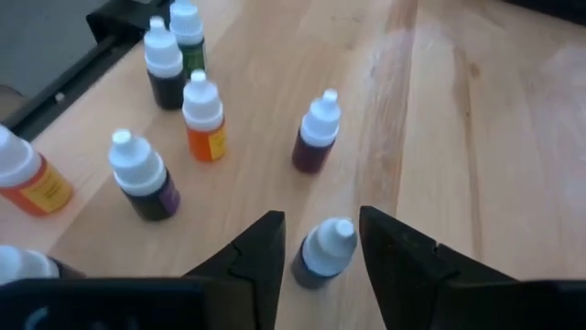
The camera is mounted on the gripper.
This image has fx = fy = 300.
1. After releasing the white cap at pixel (330,243), which way in the camera image should the wrist move to get to the small white-capped bottle at pixel (202,102), right or left?
left
2. Which way should the gripper move sideways to back away from the small white-capped bottle at pixel (202,102), right or left, from the camera's view?
right
